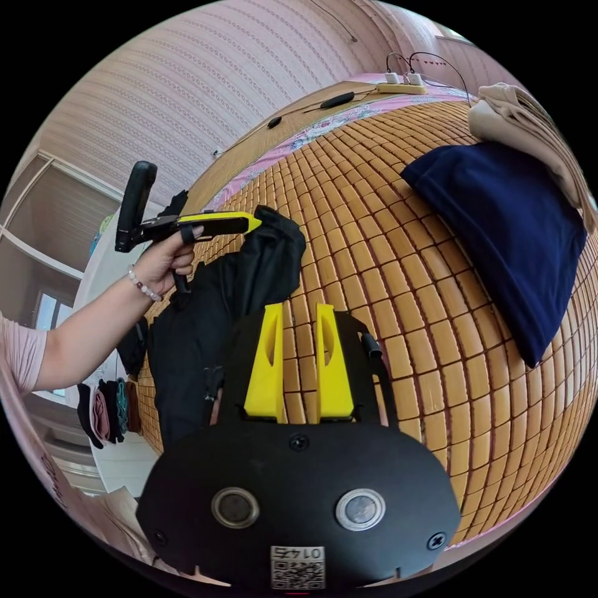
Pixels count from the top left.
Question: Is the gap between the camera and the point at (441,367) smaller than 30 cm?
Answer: yep

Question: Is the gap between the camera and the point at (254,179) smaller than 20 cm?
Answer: nope

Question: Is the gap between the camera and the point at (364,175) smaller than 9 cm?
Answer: nope

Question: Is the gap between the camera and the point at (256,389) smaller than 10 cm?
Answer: yep

